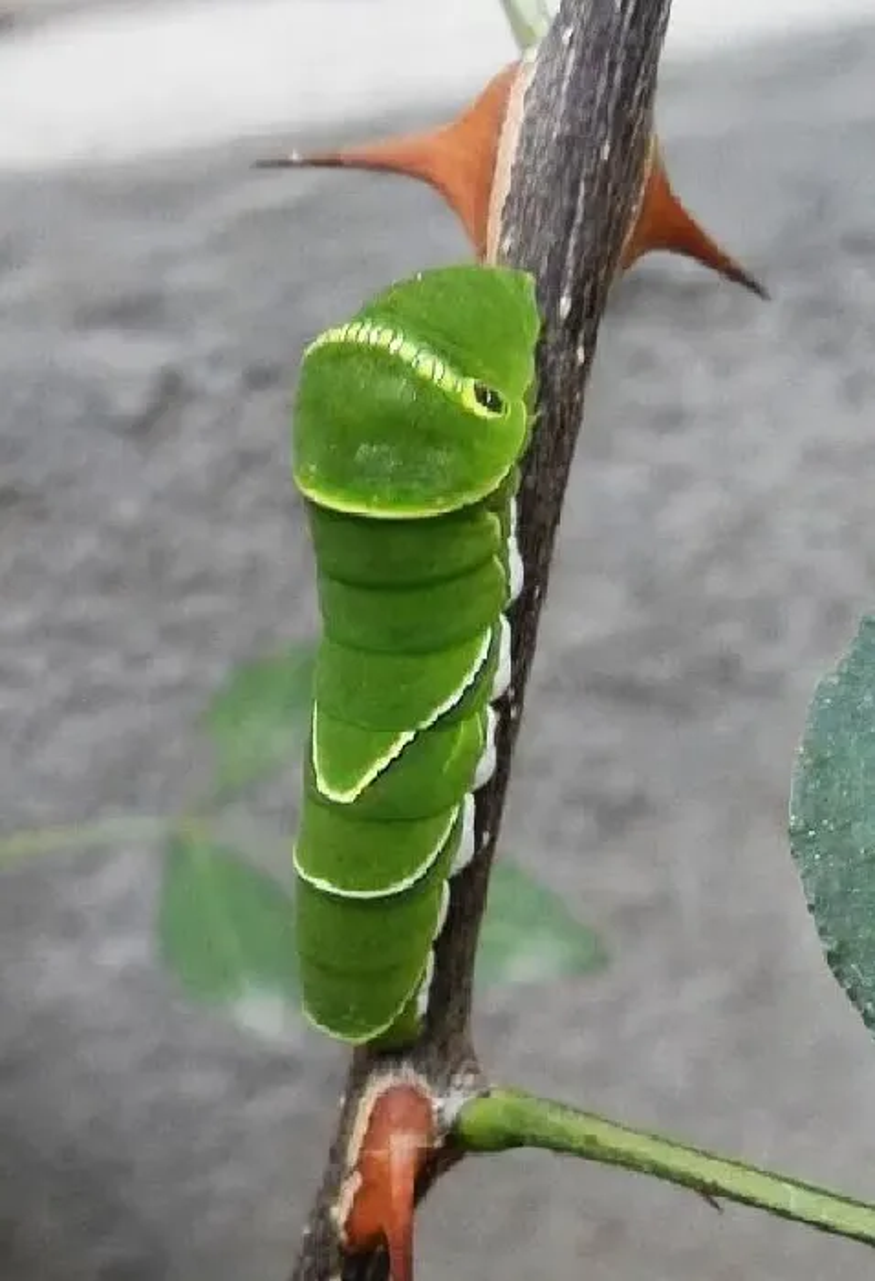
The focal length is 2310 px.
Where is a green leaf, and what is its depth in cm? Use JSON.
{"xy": [227, 934], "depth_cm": 16.1}
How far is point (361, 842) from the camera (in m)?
0.121
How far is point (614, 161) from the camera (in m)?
0.106
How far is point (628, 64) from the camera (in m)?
0.105
